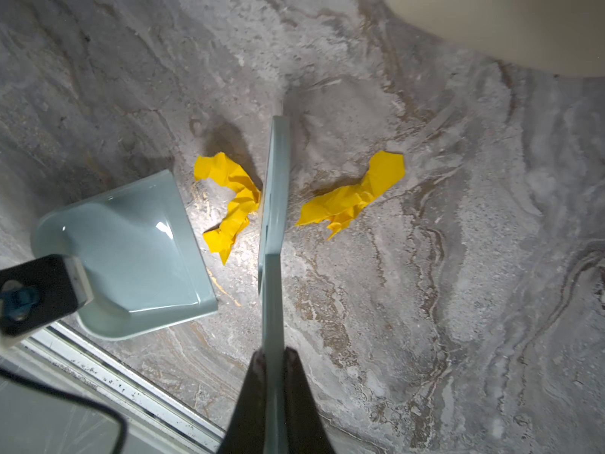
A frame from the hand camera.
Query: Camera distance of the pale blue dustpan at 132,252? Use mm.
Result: 214 mm.
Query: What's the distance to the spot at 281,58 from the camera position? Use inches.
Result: 6.7 in.
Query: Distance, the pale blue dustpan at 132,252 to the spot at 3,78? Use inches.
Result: 5.9 in.
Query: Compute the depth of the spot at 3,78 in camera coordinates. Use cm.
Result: 16.0 cm.
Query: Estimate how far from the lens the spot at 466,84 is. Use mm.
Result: 183 mm.
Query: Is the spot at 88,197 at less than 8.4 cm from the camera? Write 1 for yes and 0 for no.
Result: 0
